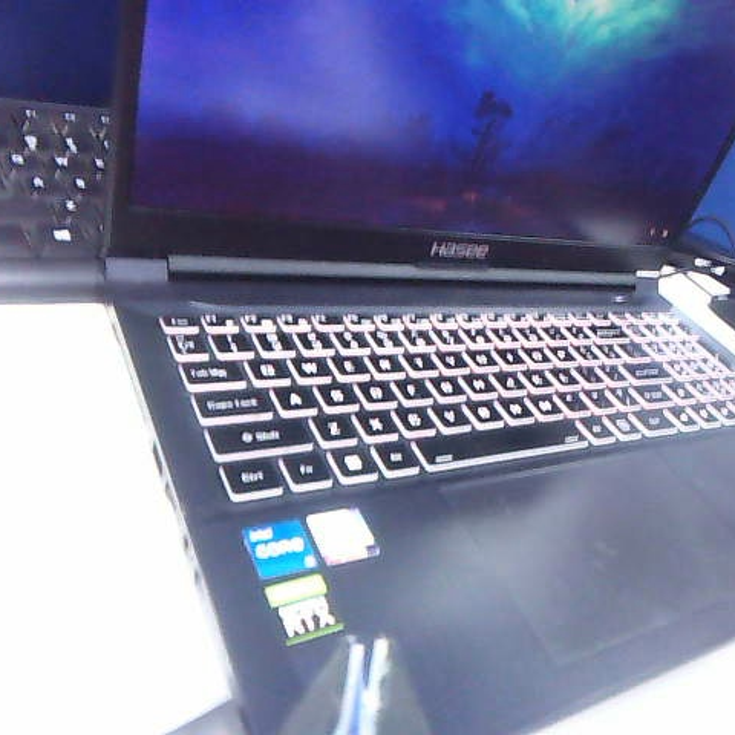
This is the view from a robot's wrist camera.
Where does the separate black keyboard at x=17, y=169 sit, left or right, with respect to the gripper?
left

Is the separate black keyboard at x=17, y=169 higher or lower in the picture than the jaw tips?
higher

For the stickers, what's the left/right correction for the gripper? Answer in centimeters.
3.3 left

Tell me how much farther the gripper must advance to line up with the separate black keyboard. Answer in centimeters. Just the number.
27.2

